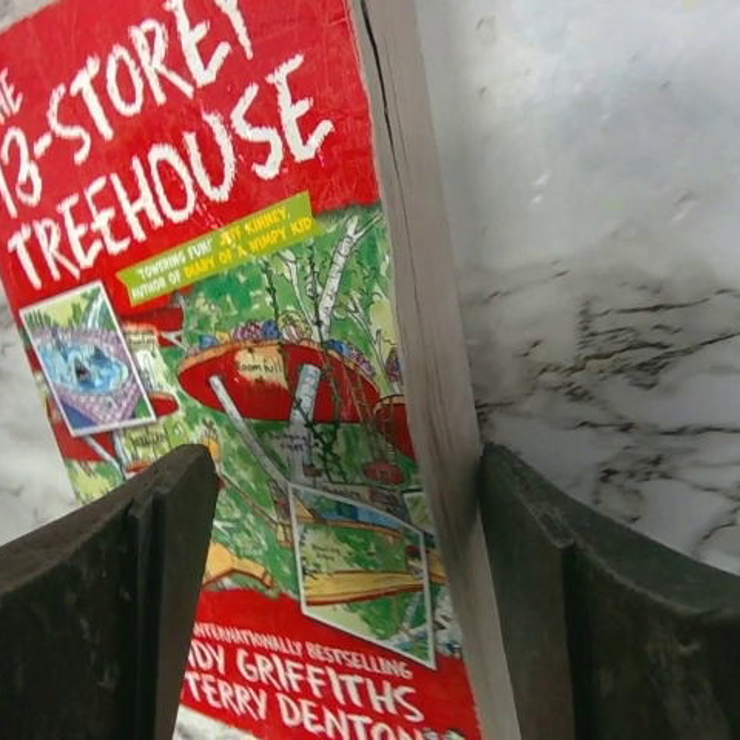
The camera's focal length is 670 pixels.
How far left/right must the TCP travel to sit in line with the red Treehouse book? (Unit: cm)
left: 3.7cm
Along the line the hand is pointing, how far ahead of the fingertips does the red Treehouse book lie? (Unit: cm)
4.6cm
